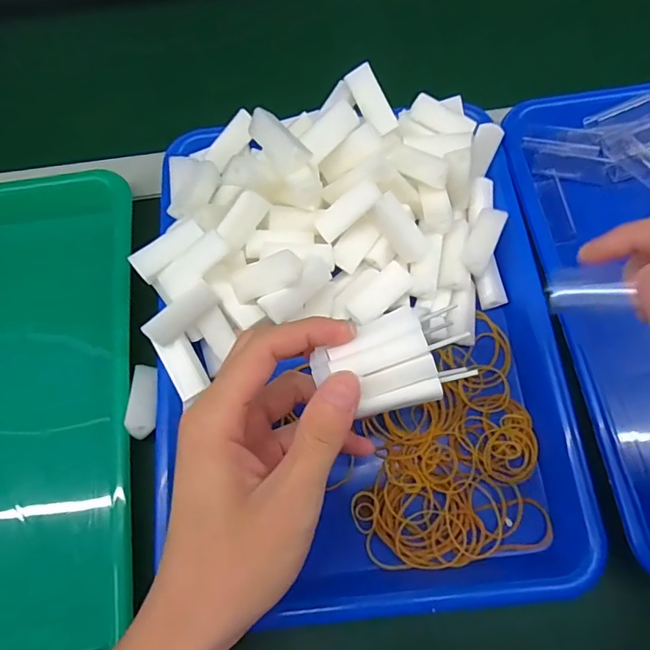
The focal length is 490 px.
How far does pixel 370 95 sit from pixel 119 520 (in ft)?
0.999

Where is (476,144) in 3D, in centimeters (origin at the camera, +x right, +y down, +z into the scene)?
(10.5, -12.5, 34.0)

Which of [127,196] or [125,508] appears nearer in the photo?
[125,508]

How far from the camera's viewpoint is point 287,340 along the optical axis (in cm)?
21.6

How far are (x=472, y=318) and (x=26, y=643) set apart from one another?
22.36 inches

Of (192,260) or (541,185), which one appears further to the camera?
(541,185)

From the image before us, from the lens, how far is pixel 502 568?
276mm

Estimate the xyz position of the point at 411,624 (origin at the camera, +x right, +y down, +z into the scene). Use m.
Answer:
(0.053, 0.185, 0.303)

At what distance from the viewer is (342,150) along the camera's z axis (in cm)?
32.7

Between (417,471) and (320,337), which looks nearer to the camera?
(320,337)

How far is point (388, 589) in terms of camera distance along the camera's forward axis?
0.901ft

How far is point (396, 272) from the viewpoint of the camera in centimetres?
31.6

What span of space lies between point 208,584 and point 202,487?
0.122ft

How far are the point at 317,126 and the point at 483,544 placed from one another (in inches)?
10.91

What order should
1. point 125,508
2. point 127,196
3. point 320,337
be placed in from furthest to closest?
point 127,196 → point 125,508 → point 320,337

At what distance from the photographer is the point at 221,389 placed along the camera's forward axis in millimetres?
207

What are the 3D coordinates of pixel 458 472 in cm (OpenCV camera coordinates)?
(8.1, 9.0, 29.8)

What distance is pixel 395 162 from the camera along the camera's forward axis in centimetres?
32.1

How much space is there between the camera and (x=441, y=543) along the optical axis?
0.933 feet

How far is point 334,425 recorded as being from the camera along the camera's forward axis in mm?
209

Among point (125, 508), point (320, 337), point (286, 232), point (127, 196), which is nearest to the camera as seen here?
point (320, 337)

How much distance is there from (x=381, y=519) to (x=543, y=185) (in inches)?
10.41

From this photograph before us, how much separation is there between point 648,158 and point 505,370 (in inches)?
7.61
